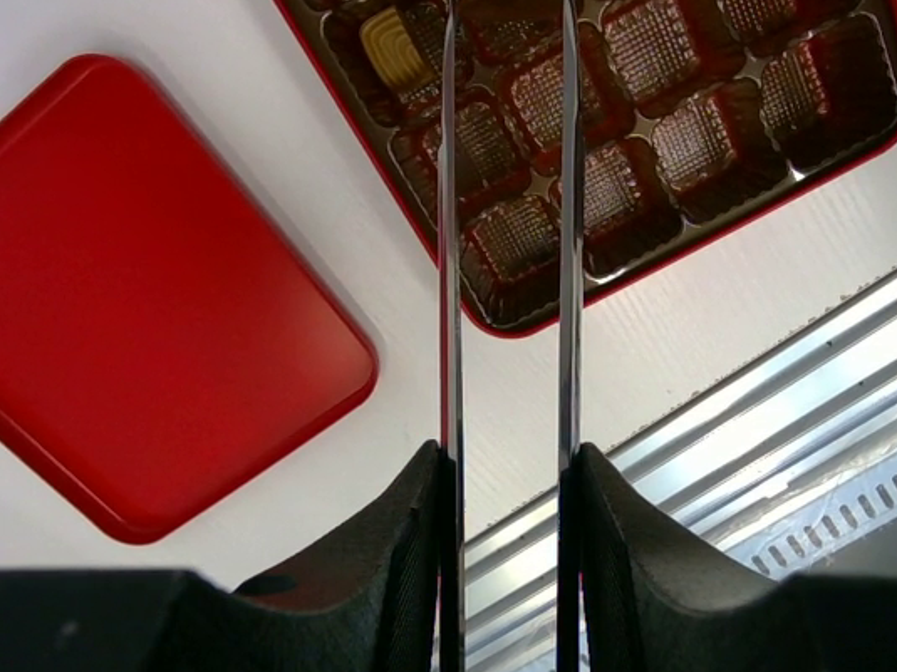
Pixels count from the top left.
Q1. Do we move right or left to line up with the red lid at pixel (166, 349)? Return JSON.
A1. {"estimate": "left"}

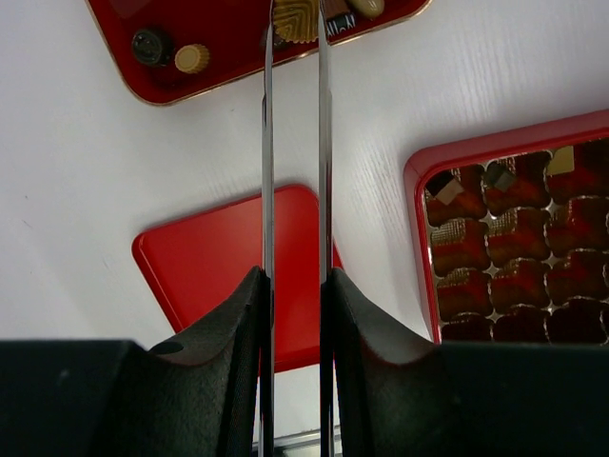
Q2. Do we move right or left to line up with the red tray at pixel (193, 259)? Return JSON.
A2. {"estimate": "left"}

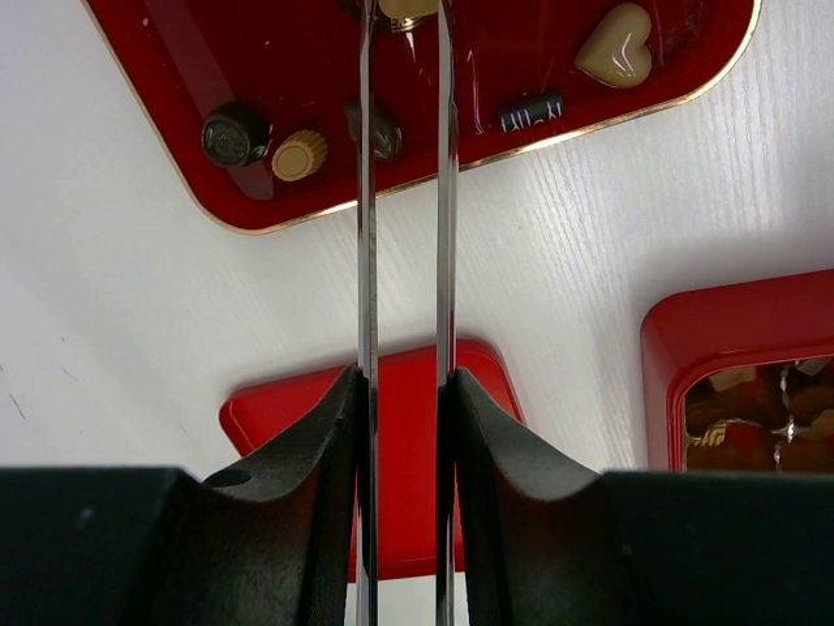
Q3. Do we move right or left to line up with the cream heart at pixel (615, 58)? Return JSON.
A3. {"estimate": "right"}

